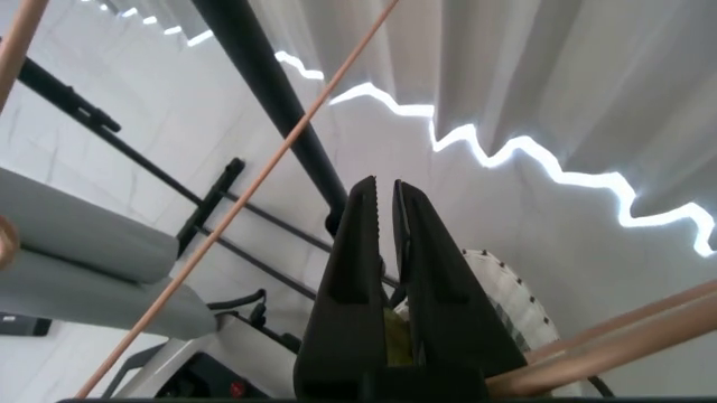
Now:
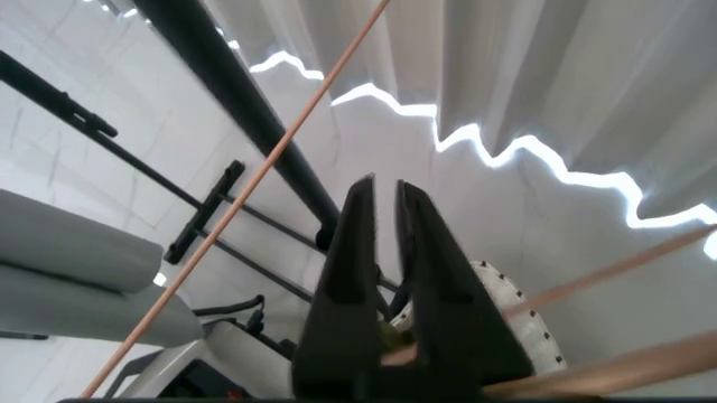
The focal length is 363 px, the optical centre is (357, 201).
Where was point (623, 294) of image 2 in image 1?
[616, 290]
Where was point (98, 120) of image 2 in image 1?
[102, 115]
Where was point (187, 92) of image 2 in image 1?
[187, 91]
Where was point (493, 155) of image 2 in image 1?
[489, 155]
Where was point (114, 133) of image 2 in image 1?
[118, 128]
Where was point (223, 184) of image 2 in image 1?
[223, 181]
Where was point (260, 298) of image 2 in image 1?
[262, 292]
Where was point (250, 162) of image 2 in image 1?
[251, 160]
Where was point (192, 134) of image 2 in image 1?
[191, 133]
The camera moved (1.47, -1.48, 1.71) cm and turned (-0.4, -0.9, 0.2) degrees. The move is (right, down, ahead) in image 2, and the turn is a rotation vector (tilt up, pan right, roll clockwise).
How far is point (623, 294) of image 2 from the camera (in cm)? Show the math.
Same point in image 1: (616, 290)
Lens distortion: small
Without the rotation = (616, 290) rotated by (0.4, 0.9, -0.2) degrees = (625, 287)
Parallax in y = 287 - 294 = -7 px, too small to triangulate
Estimated depth ≈ 93.3 cm
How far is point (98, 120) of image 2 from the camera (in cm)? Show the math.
Same point in image 1: (102, 115)
Lens distortion: small
Without the rotation = (102, 115) rotated by (0.4, 0.9, -0.2) degrees = (110, 114)
Parallax in x = 110 - 98 = 12 px
Pixels from centre = 110 - 357 = -247 px
Depth = (focal length · move right - pixels from centre · move ahead) / parallax = (363 · 1.47 - (-247) · 1.71) / 12 = (533.61 - (-422.37)) / 12 = 955.98 / 12 = 79.7 cm
